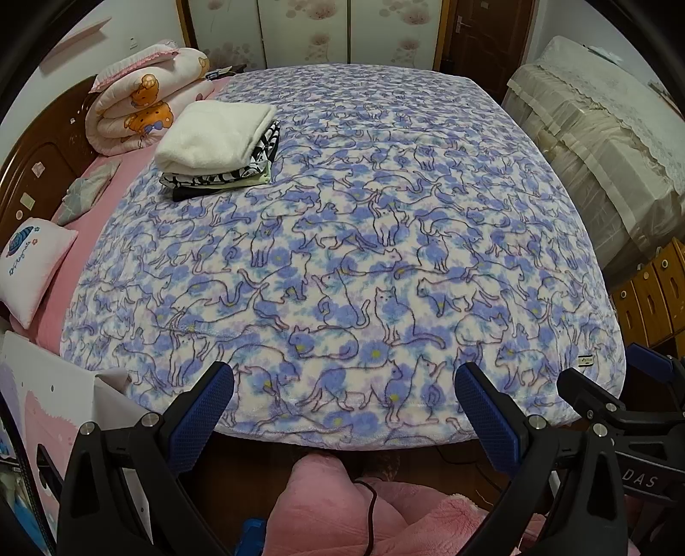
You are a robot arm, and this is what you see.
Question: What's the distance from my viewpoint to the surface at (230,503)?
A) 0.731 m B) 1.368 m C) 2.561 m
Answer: A

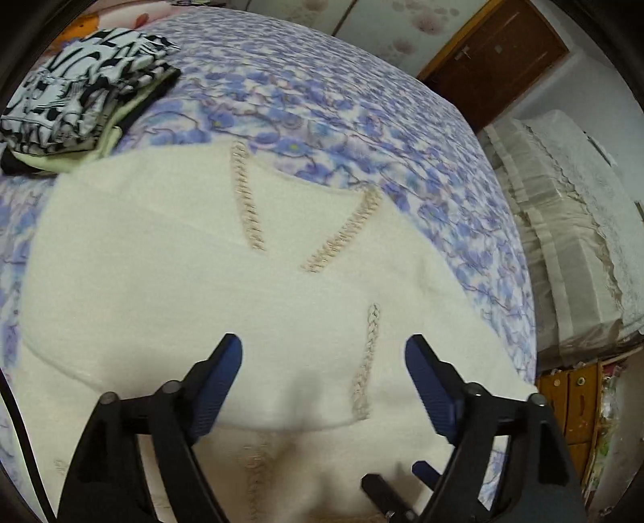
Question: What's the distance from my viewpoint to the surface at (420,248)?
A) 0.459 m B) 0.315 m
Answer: B

